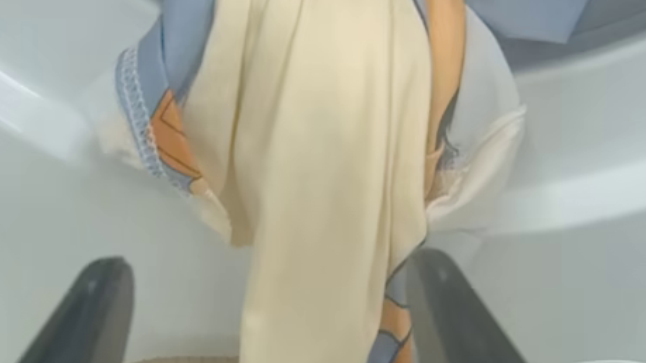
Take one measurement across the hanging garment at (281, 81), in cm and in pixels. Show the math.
True size ≈ 12.0 cm
Edge pixels: (156, 22), (492, 181)
Size in pixels = √((492 − 156)² + (181 − 22)²) = 372 px
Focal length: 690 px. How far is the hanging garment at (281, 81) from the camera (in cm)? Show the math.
Depth = focal length × true size / size in pixels = 690 × 12.0 / 372 = 22.3 cm
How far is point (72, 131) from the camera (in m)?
0.265
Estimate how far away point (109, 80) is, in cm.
22.1
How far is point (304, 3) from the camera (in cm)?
21.1
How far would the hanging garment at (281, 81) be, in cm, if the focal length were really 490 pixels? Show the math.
Depth = focal length × true size / size in pixels = 490 × 12.0 / 372 = 15.8 cm
